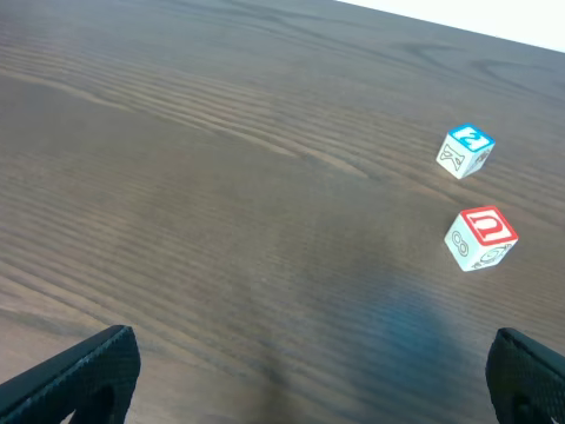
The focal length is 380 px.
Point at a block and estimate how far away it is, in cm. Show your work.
Pixel: (467, 143)
Edge pixels: (451, 172), (477, 128)
Apparent size = sqrt((477 - 451)^2 + (172 - 128)^2) = 51 px
Physical size: about 4.2 cm
Distance from the camera = focal length * physical size / apparent size = 380 * 4.2 / 51 = 31.3 cm
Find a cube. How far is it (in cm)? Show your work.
Pixel: (480, 236)
Edge pixels: (462, 211), (496, 263)
Apparent size = sqrt((496 - 462)^2 + (263 - 211)^2) = 62 px
Physical size: about 4.4 cm
Distance from the camera = focal length * physical size / apparent size = 380 * 4.4 / 62 = 27.0 cm
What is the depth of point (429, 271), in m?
0.26
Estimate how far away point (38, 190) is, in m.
0.27
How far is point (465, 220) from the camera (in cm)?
25.4
